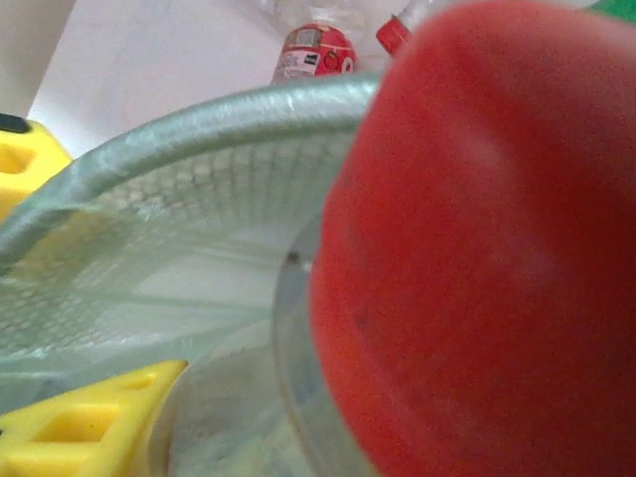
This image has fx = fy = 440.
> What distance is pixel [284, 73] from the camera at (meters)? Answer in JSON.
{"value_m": 0.326}
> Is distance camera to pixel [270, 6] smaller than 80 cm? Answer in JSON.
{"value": true}
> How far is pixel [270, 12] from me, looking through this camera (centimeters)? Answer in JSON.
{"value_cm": 37.1}
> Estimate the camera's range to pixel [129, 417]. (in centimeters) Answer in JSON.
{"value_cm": 6.8}
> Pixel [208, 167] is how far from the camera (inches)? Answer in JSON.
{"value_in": 3.6}
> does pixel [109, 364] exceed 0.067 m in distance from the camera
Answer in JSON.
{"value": true}
